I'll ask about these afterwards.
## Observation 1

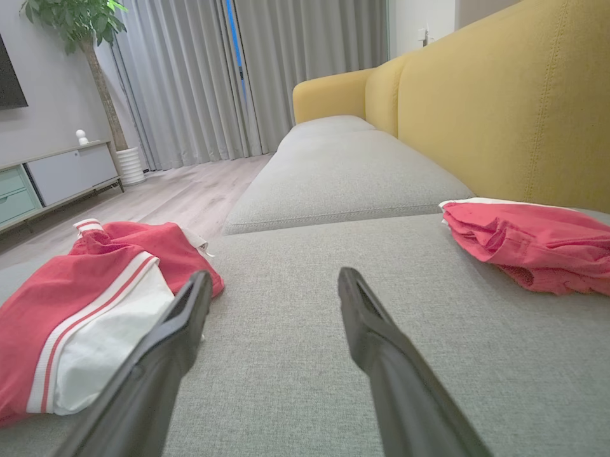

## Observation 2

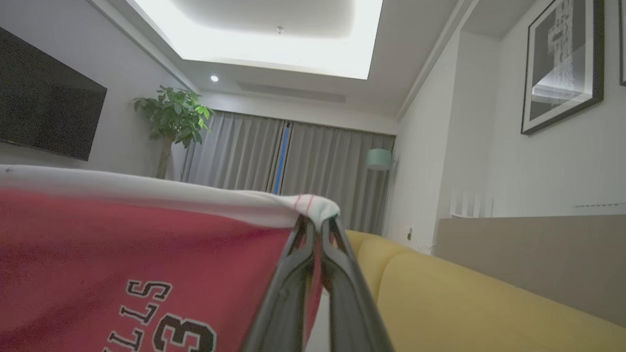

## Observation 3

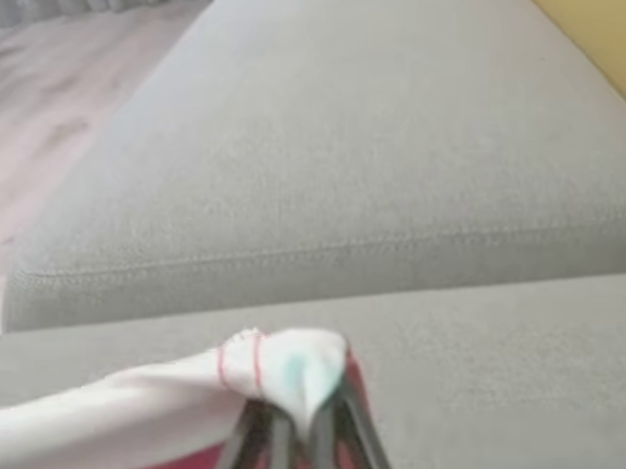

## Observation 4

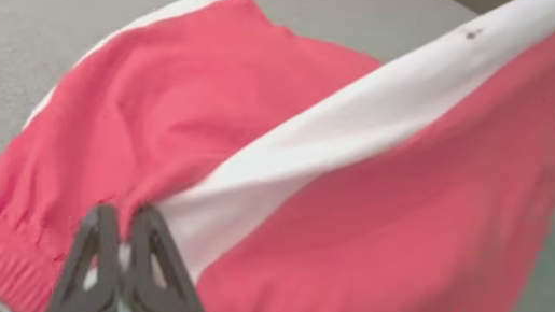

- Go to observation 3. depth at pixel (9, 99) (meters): 2.40
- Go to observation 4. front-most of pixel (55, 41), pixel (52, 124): pixel (52, 124)
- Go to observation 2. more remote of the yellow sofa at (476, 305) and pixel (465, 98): pixel (465, 98)
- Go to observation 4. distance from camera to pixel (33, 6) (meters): 0.30
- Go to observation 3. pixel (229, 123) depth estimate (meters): 0.68
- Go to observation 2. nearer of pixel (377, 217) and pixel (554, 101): pixel (554, 101)
